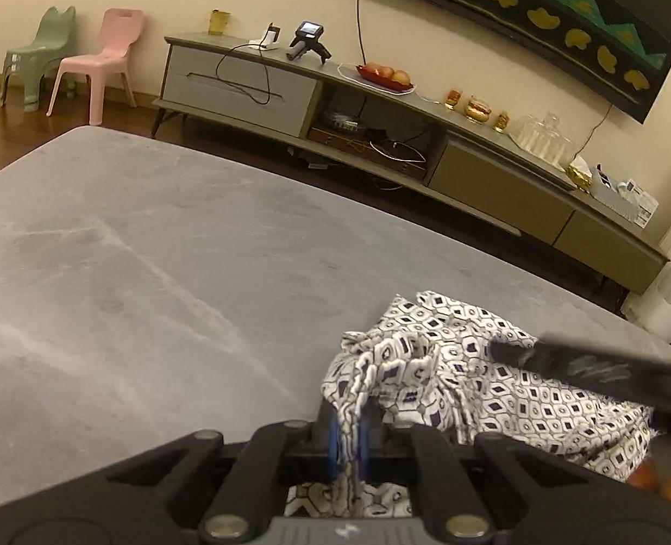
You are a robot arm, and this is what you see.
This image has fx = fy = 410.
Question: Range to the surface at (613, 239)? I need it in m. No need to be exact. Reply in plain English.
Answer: The z-distance from the camera to the surface at (613, 239) is 1.56 m.

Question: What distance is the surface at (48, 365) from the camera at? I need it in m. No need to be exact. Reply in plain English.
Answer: The surface at (48, 365) is at a depth of 0.21 m.

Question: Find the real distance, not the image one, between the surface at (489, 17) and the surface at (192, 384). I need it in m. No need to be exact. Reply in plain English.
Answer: The vector from the surface at (489, 17) to the surface at (192, 384) has a length of 1.83 m.

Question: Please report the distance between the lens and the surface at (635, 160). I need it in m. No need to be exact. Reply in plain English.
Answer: The camera is separated from the surface at (635, 160) by 1.66 m.

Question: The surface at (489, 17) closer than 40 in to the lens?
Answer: no

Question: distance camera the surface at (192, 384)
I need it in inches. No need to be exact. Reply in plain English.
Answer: The surface at (192, 384) sits 9 in from the camera.

